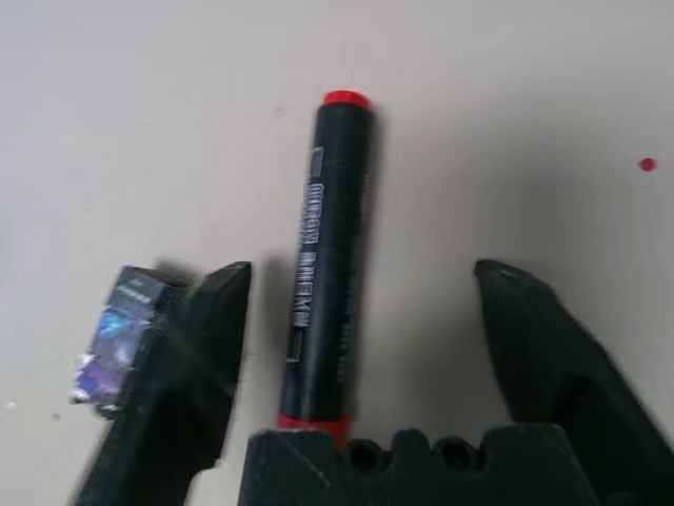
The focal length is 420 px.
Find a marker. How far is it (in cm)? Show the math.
Location: (326, 287)
Opposite edges: (297, 262), (359, 270)
Span in the image = sqrt((359 - 297)^2 + (270 - 262)^2) = 63 px
Physical span: about 1.8 cm
Depth = focal length * physical span / span in the image = 420 * 1.8 / 63 = 12.0 cm
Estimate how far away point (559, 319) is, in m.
0.086
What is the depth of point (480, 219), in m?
0.121
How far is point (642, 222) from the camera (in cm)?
11.3
